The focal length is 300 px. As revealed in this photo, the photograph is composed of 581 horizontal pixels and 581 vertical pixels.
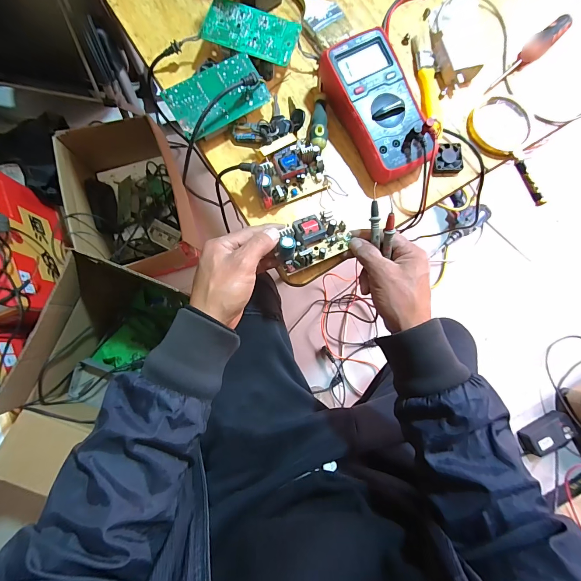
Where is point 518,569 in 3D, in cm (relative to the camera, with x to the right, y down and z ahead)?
(18.2, 22.3, 24.2)

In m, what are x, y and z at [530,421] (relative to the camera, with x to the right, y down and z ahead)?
(0.738, 0.404, 0.932)

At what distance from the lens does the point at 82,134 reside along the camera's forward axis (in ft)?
2.694

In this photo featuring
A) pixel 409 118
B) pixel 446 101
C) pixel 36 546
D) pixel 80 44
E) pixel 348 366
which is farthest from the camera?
pixel 348 366

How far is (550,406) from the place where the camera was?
0.918 meters

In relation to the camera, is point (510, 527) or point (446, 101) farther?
point (446, 101)

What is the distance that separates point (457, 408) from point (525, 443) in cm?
87.1

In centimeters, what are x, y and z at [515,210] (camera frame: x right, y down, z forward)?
(93.8, -33.3, 126.0)

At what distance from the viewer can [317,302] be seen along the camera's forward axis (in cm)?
93.3

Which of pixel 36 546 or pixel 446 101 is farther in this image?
pixel 446 101

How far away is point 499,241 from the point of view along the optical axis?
977 mm

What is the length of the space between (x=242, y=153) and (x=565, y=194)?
4.414ft

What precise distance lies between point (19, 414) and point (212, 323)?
0.575 meters

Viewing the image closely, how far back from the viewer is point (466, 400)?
0.954 ft

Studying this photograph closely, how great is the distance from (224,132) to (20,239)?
62.8 cm

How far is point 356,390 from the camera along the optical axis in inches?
34.77

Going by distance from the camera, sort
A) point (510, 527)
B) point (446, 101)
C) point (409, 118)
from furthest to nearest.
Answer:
point (446, 101)
point (409, 118)
point (510, 527)

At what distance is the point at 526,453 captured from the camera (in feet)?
2.964

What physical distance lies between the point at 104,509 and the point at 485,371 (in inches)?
43.12

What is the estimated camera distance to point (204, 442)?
0.434 meters

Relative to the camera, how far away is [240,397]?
402 millimetres

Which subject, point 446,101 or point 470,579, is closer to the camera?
point 470,579

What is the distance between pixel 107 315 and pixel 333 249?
1.992ft
